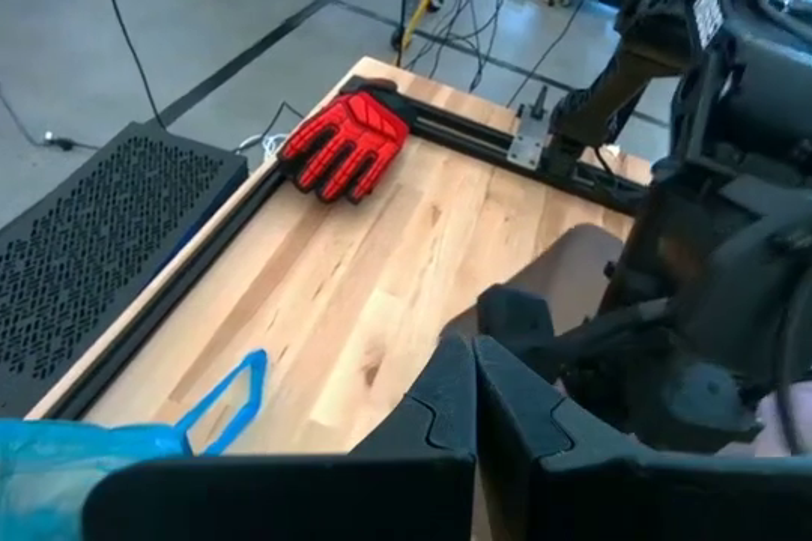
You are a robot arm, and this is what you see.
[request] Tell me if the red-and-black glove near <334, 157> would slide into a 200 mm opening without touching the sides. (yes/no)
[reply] Yes
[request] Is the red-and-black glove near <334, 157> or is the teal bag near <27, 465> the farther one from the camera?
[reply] The red-and-black glove
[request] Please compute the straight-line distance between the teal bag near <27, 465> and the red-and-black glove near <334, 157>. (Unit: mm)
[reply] 460 mm
